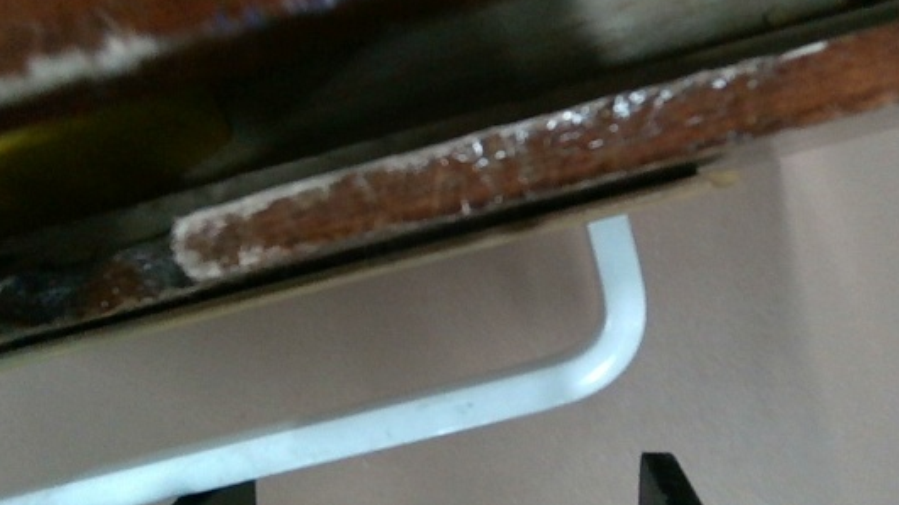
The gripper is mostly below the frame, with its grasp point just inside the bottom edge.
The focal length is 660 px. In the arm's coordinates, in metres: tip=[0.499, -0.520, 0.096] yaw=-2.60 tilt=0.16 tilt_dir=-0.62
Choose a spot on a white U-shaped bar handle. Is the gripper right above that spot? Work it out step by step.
White U-shaped bar handle: at (540, 385)
Going straight down, the gripper lands at: (480, 405)
Error right in the image ≈ 0.023 m
Error up in the image ≈ 0.033 m
Image right, in the arm's axes = (cos(yaw), sin(yaw)) = (cos(-2.60), sin(-2.60)) = (-0.857, -0.516)
Image up, in the arm's axes = (-sin(yaw), cos(yaw)) = (0.516, -0.857)
Move = error right · image right + error up · image up = 0.023 · (-0.857, -0.516) + 0.033 · (0.516, -0.857) = (-0.003, -0.040) m
Goal = tip + move = (0.499, -0.520) + (-0.003, -0.040) = (0.496, -0.560) m
Distance to move = √((-0.003)² + (-0.040)²) = 0.040 m
Lined up (within 0.02 m)? 0.040 ≥ 0.02, so no
